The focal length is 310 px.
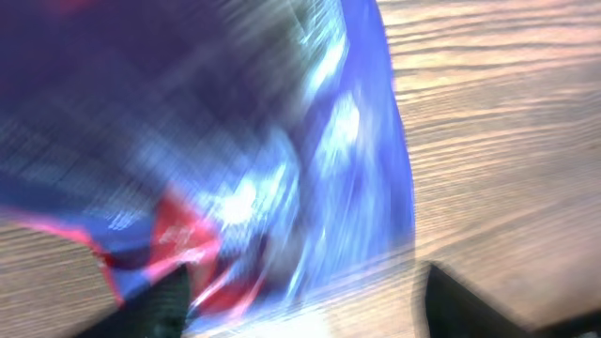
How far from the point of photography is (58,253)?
0.15 metres

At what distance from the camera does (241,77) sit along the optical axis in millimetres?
132

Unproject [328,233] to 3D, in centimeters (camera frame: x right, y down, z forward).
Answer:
(1.6, 4.0, 19.3)

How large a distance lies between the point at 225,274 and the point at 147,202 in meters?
0.07

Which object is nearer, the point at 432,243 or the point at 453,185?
the point at 453,185

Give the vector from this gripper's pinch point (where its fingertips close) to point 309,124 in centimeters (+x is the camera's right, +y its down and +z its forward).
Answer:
(0.5, -5.6, 5.6)

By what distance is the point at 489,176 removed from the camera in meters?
0.20

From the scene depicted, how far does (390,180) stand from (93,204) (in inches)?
6.19

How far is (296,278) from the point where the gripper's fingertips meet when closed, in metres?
0.12

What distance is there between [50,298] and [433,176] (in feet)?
0.76

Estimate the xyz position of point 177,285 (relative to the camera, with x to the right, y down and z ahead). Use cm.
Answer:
(-3.3, 3.1, 8.1)

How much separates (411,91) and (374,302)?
0.17 m

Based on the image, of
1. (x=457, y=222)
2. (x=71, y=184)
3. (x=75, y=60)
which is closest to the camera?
(x=75, y=60)

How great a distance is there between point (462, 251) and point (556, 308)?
0.20 metres

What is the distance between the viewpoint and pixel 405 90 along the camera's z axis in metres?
0.15

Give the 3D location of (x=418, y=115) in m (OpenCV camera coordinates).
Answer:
(0.062, -0.029, 0.163)

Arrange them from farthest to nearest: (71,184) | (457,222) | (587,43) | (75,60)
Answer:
(457,222) > (587,43) > (71,184) > (75,60)

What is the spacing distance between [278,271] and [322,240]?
3.6 cm

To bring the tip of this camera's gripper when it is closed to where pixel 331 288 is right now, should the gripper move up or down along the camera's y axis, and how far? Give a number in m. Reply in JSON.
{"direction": "down", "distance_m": 0.053}

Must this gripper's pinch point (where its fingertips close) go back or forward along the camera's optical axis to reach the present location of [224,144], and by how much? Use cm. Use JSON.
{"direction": "forward", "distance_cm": 5.1}

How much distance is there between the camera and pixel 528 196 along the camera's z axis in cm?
22.1

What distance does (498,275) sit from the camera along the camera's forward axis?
10.54 inches

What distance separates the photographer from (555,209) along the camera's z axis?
0.24m

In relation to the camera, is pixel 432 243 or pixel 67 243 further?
pixel 432 243

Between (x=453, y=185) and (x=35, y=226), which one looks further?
(x=453, y=185)

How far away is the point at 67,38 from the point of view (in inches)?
4.33

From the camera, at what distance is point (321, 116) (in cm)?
15.0
